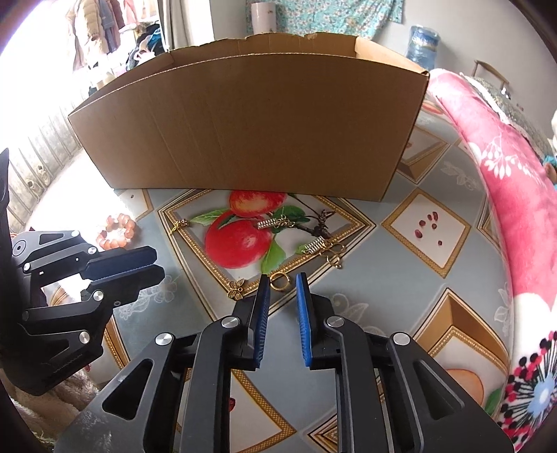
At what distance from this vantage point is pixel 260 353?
7.2cm

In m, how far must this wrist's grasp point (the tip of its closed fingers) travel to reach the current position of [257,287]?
0.019

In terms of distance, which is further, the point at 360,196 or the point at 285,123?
the point at 360,196

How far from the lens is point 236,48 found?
22.2cm

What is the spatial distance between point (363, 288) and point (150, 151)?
0.625 ft

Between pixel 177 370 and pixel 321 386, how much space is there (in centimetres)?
7.9

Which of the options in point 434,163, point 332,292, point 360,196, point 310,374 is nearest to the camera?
point 310,374

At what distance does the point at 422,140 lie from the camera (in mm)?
221

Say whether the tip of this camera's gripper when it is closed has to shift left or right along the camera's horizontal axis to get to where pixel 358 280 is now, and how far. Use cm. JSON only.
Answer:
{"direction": "right", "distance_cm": 4.7}

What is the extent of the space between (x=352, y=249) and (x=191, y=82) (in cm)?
15.0

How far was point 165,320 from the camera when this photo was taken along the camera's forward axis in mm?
117

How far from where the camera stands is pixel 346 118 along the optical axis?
109 mm

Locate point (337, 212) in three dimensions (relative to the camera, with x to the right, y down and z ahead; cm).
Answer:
(4.1, -1.3, 16.2)

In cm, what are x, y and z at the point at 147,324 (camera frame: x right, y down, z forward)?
(-9.4, 6.6, 11.4)

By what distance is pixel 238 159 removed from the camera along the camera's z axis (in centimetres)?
14.6

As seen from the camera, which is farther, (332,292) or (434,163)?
(434,163)

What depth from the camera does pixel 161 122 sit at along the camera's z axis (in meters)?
0.118

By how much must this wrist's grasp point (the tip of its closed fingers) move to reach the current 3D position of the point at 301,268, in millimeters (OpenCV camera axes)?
(10, -11, 9)

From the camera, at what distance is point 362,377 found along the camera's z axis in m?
0.049

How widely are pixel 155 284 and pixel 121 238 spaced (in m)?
0.072

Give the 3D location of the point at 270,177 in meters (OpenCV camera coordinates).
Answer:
(-0.011, -0.039, 0.159)

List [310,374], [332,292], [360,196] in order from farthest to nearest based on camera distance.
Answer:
[360,196] → [332,292] → [310,374]

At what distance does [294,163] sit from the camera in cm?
14.4

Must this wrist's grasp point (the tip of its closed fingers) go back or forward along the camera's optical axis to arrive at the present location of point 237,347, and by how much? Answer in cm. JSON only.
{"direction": "back", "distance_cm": 6.1}

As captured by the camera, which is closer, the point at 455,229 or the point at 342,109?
the point at 342,109

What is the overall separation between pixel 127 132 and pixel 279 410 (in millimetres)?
219
